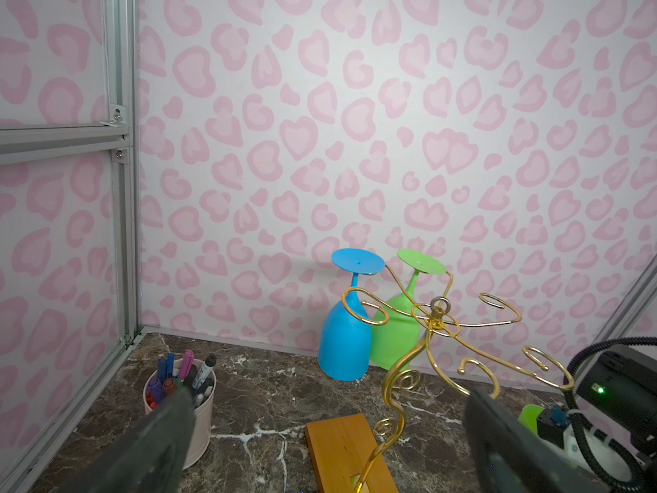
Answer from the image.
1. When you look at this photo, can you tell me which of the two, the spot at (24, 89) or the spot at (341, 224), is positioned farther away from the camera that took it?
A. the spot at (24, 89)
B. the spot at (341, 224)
B
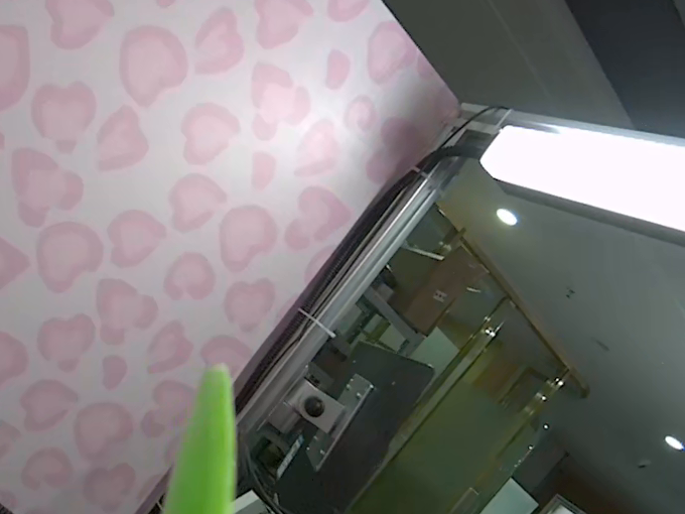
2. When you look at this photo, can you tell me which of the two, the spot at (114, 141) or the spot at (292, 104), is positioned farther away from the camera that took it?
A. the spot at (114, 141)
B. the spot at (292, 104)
B
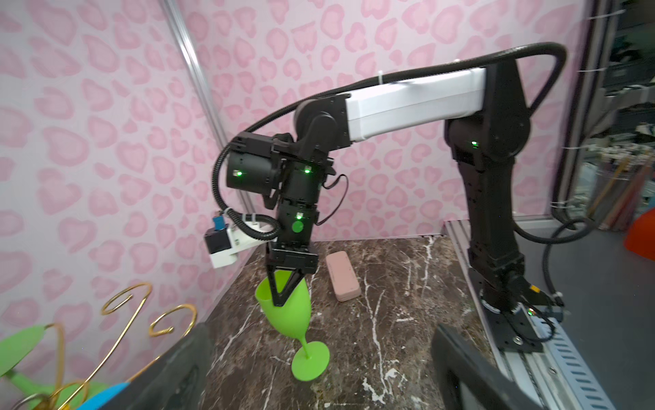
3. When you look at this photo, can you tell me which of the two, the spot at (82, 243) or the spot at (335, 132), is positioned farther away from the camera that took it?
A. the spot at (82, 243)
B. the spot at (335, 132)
A
